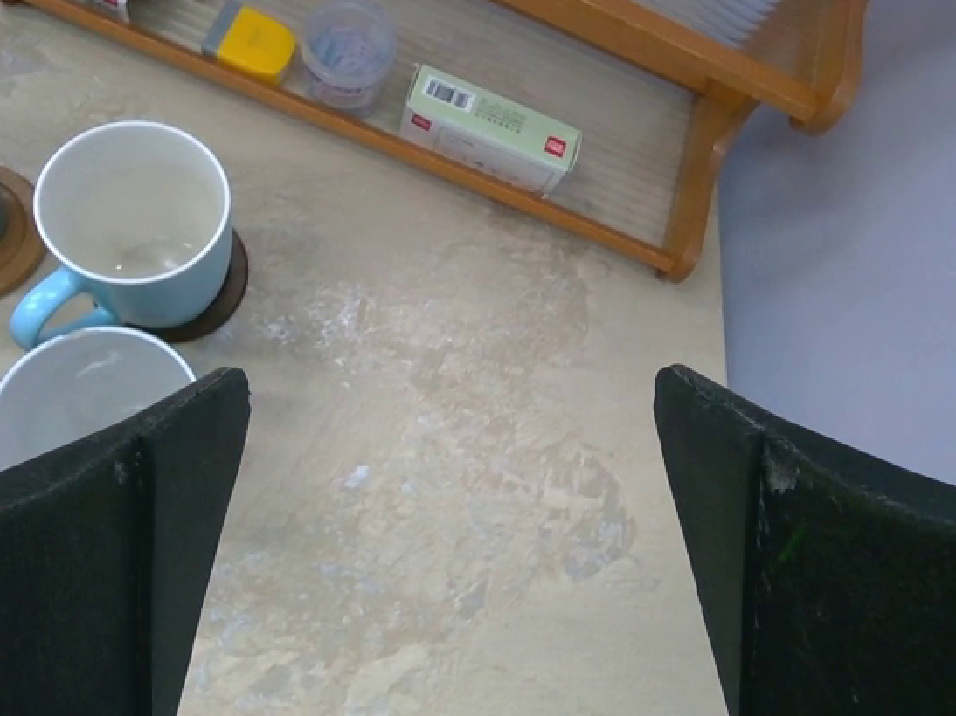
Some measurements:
To reach the slatted wooden rack at x=685, y=4, the small box at x=462, y=121 would have to move horizontally in the image, toward the right.
the on-screen vertical direction for getting the small box at x=462, y=121 to the slatted wooden rack at x=685, y=4 is up
